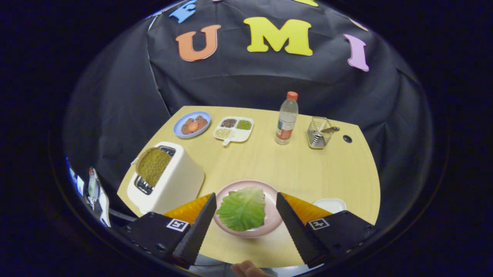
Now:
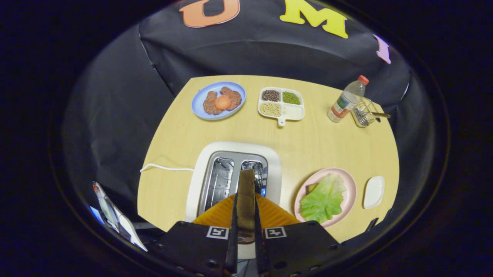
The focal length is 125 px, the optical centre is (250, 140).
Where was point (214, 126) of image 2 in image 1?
[183, 142]
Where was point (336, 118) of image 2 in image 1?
[279, 140]
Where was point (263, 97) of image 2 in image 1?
[222, 124]
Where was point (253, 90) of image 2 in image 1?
[218, 119]
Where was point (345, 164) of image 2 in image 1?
[280, 182]
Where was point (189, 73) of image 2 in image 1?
[184, 101]
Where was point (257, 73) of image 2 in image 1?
[233, 104]
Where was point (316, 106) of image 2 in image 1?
[266, 131]
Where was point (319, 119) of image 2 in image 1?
[265, 141]
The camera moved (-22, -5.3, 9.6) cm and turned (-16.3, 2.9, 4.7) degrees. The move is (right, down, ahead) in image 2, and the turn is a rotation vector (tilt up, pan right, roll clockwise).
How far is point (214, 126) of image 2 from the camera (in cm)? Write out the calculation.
Same point in image 1: (183, 142)
Lens distortion: too large to triangulate
Depth by eye ≈ 38.7 cm
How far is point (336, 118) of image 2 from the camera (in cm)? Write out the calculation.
Same point in image 1: (279, 140)
Lens distortion: too large to triangulate
Depth by eye ≈ 35.9 cm
